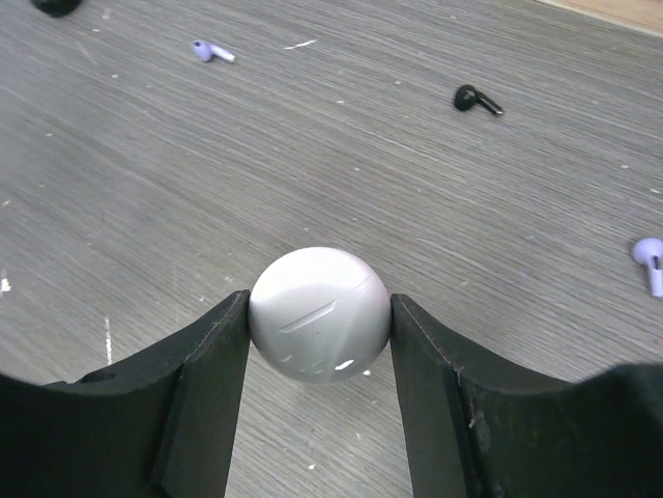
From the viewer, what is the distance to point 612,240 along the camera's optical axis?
235 millimetres

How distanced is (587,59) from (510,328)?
0.183 m

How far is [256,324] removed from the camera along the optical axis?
0.440 ft

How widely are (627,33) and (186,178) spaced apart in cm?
31.2

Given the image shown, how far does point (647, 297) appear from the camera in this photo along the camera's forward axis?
0.225 meters

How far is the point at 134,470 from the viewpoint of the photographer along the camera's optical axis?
0.205ft

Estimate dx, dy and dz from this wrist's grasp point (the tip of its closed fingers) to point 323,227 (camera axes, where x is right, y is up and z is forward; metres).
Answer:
(0.001, 0.035, 0.122)

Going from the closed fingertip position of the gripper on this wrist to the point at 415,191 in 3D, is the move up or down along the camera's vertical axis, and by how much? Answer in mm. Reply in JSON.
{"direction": "up", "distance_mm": 58}

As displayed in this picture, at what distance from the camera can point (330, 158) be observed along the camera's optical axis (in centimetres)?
28.1

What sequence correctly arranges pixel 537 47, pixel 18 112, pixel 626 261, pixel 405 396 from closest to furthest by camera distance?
1. pixel 405 396
2. pixel 626 261
3. pixel 537 47
4. pixel 18 112

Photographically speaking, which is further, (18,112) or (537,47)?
(18,112)

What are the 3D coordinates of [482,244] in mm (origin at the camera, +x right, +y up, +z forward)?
(96, 6, 249)

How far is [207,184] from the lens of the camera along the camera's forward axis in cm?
29.6

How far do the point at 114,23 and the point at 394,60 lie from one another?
0.248 m

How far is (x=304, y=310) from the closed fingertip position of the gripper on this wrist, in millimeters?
20

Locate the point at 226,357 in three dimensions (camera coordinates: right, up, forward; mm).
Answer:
(-28, -29, 112)

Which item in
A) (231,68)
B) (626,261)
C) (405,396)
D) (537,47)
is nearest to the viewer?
(405,396)

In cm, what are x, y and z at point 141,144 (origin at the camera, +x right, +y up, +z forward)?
(-14.4, 8.5, 31.5)

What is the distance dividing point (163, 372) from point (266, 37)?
30.6 centimetres

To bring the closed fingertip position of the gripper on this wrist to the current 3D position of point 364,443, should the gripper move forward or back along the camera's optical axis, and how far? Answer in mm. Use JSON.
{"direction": "forward", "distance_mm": 87}

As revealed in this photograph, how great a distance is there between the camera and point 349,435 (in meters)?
0.239

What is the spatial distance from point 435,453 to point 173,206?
0.260m

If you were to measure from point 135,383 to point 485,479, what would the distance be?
0.061m

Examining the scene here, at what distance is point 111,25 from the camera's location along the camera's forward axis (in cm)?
35.0

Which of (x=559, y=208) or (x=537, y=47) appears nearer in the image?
(x=559, y=208)

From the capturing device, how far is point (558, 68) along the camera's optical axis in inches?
10.40

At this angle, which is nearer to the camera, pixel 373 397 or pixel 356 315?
pixel 356 315
